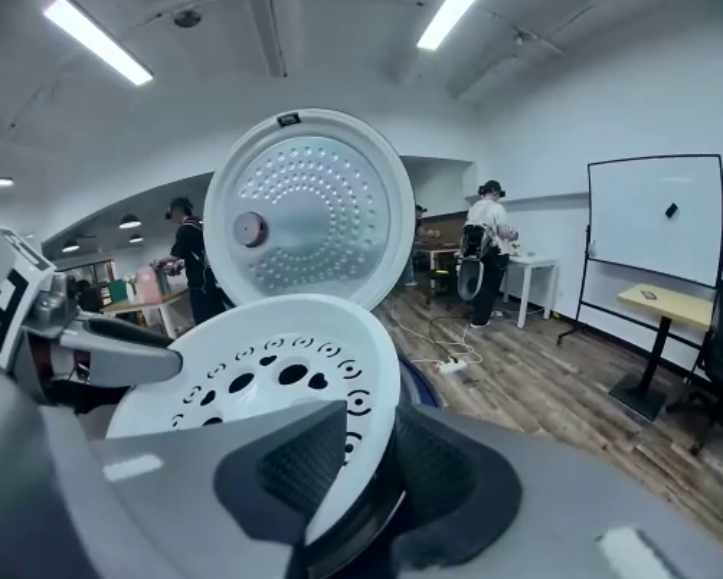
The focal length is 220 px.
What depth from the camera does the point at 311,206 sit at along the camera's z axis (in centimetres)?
24.4

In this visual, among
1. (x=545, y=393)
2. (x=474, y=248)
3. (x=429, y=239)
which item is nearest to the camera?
(x=545, y=393)

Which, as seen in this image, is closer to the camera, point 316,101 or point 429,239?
point 316,101

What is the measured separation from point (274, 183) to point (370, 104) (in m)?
3.251

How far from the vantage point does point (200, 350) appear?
160 mm

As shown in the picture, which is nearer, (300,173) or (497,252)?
(300,173)

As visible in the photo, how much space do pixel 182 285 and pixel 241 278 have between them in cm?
267.8

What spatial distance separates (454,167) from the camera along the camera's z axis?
300.5 centimetres

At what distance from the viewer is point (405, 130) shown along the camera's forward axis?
2590 millimetres

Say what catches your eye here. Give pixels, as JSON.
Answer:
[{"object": "tray", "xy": [254, 362]}]

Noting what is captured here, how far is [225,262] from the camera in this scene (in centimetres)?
25.7

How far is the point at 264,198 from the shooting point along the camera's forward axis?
9.75 inches

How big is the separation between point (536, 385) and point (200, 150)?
14.260ft

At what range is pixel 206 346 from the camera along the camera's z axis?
16.1 cm

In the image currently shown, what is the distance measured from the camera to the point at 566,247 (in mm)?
1887

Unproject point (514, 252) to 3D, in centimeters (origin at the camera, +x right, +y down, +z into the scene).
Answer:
(195.9, -48.9, 241.1)

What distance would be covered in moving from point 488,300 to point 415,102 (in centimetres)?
287.6

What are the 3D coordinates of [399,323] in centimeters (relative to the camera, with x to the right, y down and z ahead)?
(45.9, 40.8, 256.9)
